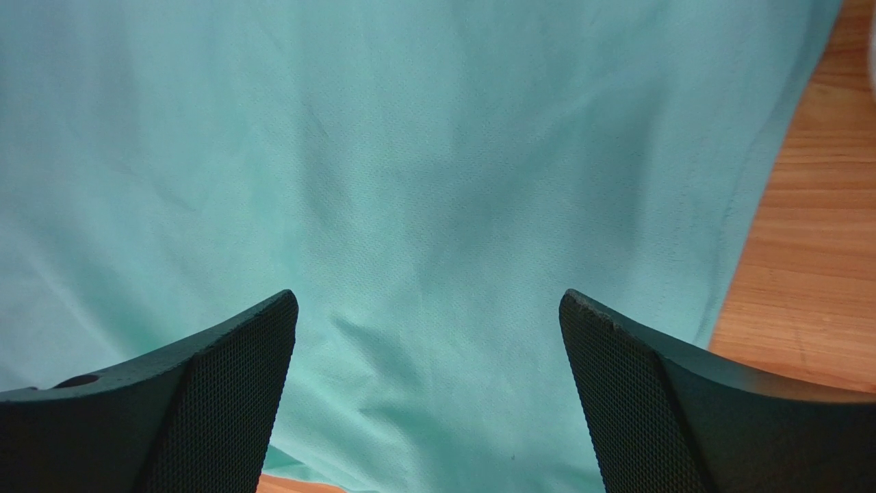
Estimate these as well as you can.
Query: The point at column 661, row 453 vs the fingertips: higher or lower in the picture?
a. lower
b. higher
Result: a
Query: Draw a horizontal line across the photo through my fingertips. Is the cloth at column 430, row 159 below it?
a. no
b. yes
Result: a
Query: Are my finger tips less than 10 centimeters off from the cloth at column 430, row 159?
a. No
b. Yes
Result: b
